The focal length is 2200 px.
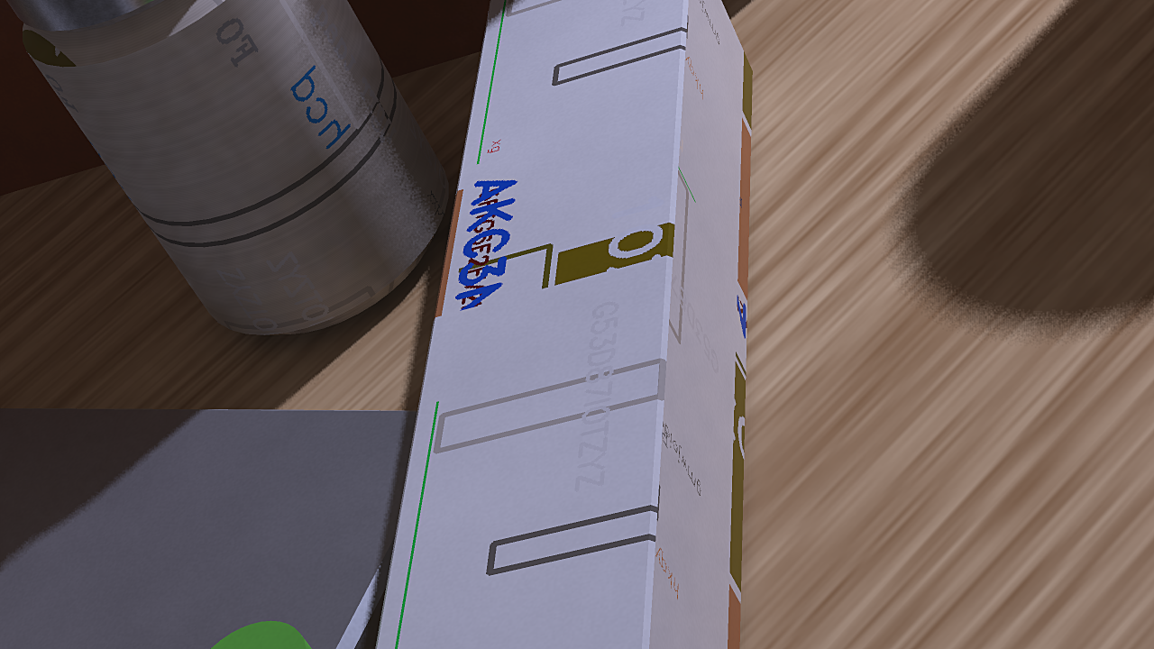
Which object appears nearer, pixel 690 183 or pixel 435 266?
pixel 690 183

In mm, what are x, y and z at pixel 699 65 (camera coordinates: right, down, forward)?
(24, -51, 434)

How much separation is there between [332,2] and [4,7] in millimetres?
127

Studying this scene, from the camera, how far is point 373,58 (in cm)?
46.2

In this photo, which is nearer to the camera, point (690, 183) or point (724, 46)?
point (690, 183)

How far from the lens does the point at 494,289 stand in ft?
1.294

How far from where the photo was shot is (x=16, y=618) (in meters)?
0.425

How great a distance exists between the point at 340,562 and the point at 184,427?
66 millimetres

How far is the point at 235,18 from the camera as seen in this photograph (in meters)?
0.425

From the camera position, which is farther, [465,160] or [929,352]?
[465,160]

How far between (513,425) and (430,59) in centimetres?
19.1

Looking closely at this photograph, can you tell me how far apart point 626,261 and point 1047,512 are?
84 millimetres

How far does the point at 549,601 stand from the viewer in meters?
0.332

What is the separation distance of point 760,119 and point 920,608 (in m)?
0.145

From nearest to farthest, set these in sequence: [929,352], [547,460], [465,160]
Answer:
[547,460] < [929,352] < [465,160]

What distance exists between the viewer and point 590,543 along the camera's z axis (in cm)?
33.7

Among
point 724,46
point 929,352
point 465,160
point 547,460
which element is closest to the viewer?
point 547,460

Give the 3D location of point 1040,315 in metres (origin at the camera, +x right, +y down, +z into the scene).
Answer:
(0.083, -0.002, 0.391)

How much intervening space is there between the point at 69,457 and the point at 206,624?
72 millimetres

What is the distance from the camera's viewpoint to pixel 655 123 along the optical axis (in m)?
0.412

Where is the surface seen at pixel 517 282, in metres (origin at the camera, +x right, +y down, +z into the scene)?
(-0.011, -0.007, 0.393)

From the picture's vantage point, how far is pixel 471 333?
388 millimetres

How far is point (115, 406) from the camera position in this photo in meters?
0.486
